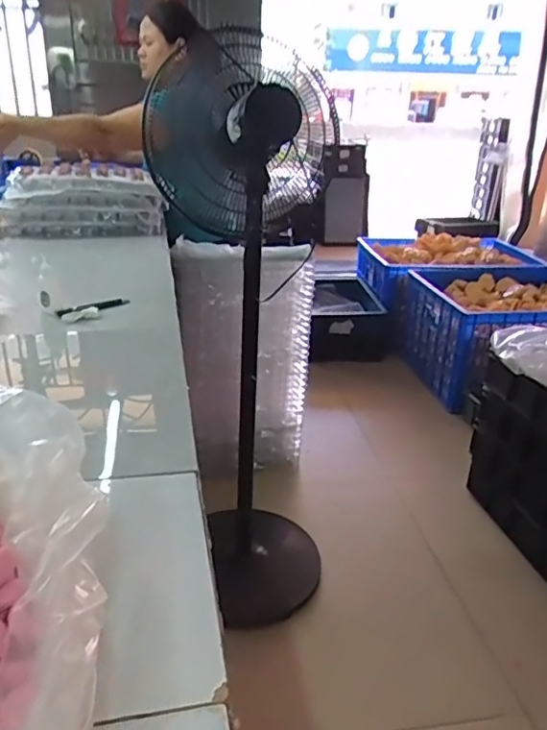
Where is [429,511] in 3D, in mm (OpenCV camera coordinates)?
(460, 432, 1692)

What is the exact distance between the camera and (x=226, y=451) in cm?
180.2

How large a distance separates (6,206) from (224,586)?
3.444 feet

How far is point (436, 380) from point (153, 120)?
1621mm

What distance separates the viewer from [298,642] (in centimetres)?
129.2

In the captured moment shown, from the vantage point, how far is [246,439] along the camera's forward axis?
1.388m

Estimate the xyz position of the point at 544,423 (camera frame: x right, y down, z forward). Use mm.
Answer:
(695, 149, 1468)

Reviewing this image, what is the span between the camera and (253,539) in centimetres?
148.4

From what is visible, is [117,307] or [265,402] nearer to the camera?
[117,307]

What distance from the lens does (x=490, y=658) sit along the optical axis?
126.0cm

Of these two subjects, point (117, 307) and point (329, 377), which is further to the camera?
point (329, 377)

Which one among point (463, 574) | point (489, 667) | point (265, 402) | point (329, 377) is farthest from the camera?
point (329, 377)

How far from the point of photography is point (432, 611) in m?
1.375

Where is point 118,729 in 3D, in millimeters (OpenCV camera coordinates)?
(-85, 201, 316)

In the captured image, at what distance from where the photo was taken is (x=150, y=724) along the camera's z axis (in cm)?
31.6

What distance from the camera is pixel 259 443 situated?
5.904 feet

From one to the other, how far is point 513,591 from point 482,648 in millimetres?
218

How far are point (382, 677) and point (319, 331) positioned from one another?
158.6cm

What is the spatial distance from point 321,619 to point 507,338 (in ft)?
2.932

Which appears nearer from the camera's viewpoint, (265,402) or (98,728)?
(98,728)

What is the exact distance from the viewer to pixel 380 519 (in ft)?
5.591

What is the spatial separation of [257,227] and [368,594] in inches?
36.44

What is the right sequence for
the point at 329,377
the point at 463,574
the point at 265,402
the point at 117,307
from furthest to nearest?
the point at 329,377 > the point at 265,402 > the point at 463,574 > the point at 117,307
